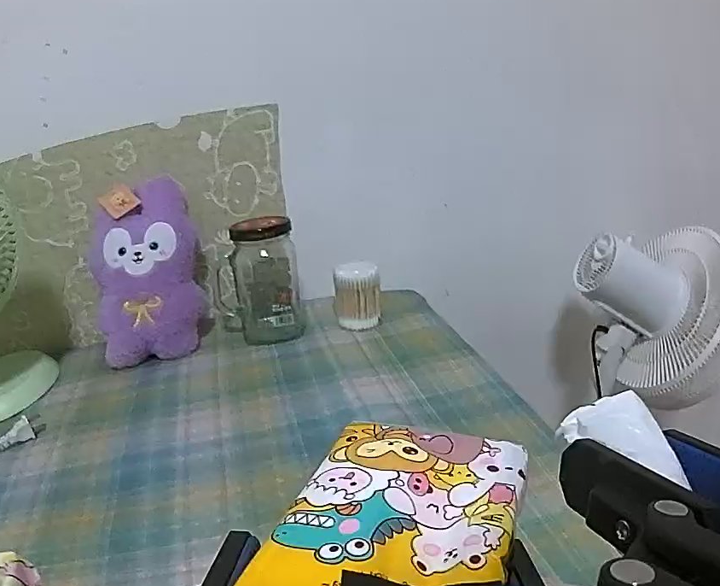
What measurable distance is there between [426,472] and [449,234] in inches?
26.64

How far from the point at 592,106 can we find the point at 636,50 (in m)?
0.151

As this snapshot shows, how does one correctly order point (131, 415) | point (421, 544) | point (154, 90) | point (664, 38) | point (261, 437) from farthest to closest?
point (664, 38) > point (154, 90) > point (131, 415) > point (261, 437) > point (421, 544)

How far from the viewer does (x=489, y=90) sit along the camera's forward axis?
28.05 inches

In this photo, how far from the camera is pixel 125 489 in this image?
0.379 metres

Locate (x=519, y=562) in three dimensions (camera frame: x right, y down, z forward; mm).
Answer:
(32, 51, 89)

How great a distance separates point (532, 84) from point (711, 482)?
0.738 m

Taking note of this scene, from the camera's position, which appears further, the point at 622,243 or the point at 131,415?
the point at 622,243

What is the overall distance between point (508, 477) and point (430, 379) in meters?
0.405

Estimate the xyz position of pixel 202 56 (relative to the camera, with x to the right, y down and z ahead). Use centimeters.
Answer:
(-19.7, -31.1, 60.7)

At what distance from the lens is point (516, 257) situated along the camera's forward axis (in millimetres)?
809

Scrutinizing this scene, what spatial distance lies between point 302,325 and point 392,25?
1.390 feet

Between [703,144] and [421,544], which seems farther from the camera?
[703,144]

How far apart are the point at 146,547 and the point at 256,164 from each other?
1.622 ft

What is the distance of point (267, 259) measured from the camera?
593mm

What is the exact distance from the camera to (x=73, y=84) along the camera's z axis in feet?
1.865

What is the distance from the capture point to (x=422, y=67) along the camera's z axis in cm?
68.1

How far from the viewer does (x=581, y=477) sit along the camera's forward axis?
0.379ft

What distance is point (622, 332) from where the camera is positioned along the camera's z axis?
0.700 metres

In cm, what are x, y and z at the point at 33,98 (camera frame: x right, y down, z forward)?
(-41.5, -27.7, 55.6)

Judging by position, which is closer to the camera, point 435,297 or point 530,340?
point 435,297

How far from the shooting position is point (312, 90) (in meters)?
0.659

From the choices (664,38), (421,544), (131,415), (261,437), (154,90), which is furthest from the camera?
(664,38)
